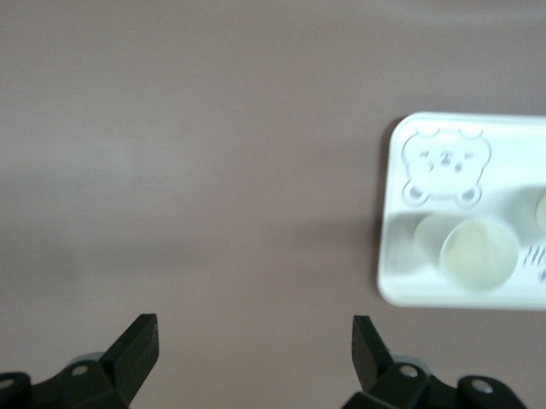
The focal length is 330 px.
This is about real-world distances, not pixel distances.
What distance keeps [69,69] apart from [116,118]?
70 mm

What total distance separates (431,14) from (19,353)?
0.63 m

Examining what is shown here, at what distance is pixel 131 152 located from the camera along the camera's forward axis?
373 mm

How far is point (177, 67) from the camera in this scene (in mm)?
360

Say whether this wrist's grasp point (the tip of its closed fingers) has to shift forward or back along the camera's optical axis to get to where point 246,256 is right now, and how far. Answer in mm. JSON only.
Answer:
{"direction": "forward", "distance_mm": 229}

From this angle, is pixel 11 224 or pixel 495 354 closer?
pixel 11 224

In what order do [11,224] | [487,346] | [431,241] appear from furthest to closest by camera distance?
[487,346], [11,224], [431,241]

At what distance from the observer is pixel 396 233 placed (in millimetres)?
392

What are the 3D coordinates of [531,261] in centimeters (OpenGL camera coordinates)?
(31.5, -6.5, -40.3)

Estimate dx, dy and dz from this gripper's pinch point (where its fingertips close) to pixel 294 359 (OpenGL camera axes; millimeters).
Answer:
(34, -128, -250)

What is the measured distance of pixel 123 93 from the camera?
0.36 meters

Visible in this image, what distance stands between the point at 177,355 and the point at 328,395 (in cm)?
20.0

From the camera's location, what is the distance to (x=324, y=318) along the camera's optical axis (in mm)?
406

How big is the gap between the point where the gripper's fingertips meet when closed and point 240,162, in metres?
0.24

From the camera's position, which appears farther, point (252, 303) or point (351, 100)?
point (252, 303)

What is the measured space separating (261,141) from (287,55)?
9.6 cm

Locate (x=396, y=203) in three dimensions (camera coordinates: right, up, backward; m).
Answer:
(0.141, 0.006, -0.386)

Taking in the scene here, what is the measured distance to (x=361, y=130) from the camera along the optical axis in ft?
1.22

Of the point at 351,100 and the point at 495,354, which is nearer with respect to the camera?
the point at 351,100

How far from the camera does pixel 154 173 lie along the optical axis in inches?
14.82

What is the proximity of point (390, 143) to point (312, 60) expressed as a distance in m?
0.13

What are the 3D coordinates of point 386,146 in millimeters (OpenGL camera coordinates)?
(127, 71, -376)

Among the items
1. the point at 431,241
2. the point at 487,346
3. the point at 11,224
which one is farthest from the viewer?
the point at 487,346

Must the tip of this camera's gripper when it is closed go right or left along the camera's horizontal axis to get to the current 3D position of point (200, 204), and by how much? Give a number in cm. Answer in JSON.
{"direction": "left", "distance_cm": 7.6}

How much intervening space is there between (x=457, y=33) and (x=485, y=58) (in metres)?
0.04

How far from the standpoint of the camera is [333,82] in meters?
0.36

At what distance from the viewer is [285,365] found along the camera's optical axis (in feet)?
1.36
